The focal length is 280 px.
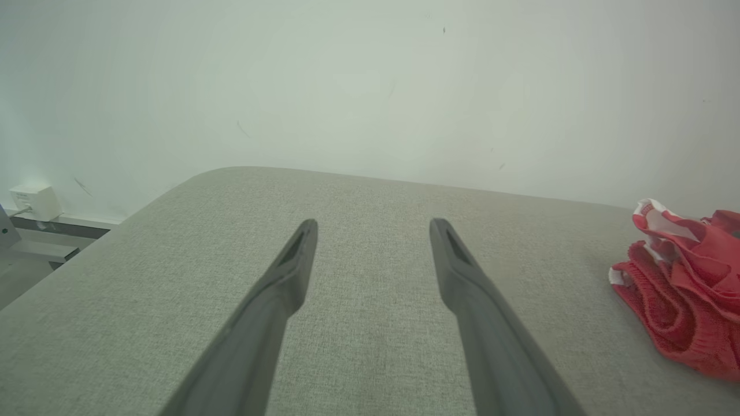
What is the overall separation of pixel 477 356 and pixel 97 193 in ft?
3.300

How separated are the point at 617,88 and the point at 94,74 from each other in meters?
1.111

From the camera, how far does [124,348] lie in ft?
0.621

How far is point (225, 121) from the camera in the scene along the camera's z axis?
0.613 m

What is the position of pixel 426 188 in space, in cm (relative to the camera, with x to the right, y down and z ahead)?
(8.9, -4.9, 44.4)

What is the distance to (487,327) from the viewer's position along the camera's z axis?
67 mm

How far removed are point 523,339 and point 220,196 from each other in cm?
40.8

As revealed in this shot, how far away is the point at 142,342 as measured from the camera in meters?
0.194

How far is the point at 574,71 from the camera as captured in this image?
0.532 m

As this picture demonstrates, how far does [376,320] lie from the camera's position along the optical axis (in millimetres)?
225

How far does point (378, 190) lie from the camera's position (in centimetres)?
42.1

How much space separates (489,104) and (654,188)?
1.528 feet

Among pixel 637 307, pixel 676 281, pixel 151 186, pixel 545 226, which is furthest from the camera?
pixel 151 186

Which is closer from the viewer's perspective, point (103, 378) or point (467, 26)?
point (103, 378)

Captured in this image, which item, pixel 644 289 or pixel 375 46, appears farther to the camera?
pixel 375 46

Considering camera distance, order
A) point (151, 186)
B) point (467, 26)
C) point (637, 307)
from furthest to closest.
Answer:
point (151, 186) → point (467, 26) → point (637, 307)

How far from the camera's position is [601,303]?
0.256 meters

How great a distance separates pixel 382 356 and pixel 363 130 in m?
0.503

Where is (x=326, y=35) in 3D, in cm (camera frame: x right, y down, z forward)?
(-8.5, -35.4, 52.8)

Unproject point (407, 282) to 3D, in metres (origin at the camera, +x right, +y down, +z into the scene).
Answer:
(0.035, 0.059, 0.259)

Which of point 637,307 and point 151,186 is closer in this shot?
point 637,307

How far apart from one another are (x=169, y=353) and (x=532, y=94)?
0.692 meters

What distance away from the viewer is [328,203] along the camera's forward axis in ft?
1.221
